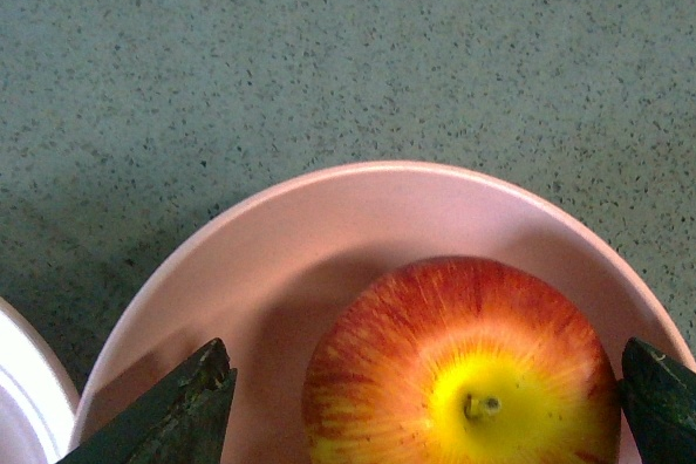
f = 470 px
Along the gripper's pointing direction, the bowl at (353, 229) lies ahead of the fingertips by 35 mm.
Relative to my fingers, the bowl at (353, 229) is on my left.
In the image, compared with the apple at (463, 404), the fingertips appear higher.
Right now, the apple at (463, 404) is 19 mm from the gripper tips.
